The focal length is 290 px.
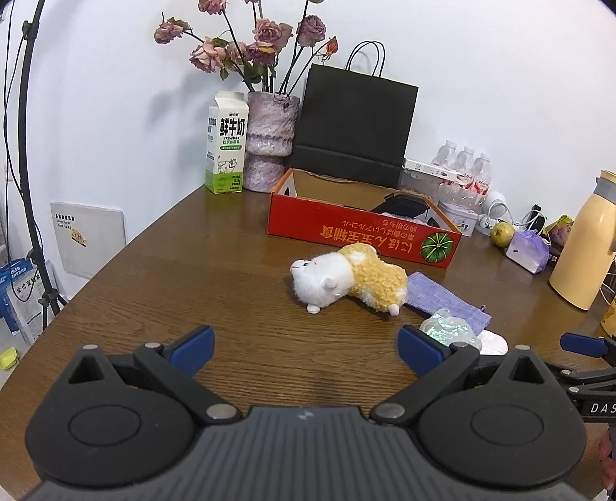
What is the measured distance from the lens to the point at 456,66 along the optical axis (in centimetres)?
58.4

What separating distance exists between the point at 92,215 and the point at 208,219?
695 mm

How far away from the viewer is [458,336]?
23.0cm

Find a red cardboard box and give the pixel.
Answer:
[357, 231]

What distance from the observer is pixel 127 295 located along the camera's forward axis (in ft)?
0.919

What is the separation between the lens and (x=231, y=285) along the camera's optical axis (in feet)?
1.100

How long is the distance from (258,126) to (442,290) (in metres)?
0.499

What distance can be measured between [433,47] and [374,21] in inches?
6.83

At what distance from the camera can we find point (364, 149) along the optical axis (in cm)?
61.6

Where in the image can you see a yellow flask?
[583, 239]

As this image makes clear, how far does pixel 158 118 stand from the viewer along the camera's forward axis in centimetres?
68.9

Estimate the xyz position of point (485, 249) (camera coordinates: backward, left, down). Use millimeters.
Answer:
(-609, -440, -17)

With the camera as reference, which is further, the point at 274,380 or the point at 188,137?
the point at 188,137

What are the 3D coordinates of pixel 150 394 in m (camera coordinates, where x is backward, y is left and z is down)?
(-0.059, 0.040, 0.035)

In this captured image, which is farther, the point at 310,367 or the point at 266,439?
the point at 310,367

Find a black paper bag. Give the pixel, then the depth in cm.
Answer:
[352,133], 60.3 cm

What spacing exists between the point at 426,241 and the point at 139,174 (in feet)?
2.715

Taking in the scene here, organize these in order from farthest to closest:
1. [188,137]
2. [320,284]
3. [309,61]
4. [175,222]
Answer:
[188,137]
[309,61]
[175,222]
[320,284]

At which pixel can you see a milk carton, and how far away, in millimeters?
(226, 144), 577 millimeters

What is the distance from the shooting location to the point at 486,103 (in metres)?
0.621

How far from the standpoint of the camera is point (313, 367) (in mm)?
247

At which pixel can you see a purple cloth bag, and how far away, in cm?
(442, 298), 37.4 cm
